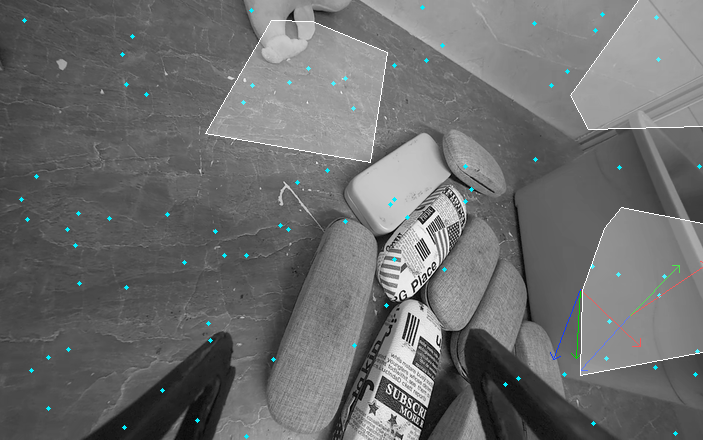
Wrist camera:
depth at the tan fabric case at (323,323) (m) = 0.198
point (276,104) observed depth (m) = 0.289
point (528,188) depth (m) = 0.417
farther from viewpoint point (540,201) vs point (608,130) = point (608,130)
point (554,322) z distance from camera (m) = 0.321
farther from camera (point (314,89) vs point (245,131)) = point (314,89)
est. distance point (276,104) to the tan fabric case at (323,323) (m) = 0.231
